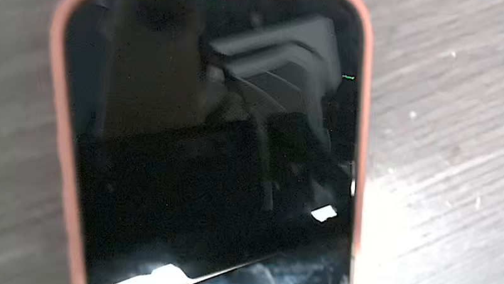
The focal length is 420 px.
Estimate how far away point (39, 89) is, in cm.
9.3
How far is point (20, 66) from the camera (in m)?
0.091
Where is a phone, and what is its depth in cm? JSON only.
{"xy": [215, 208], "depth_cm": 10.4}
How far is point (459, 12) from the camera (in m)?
0.117
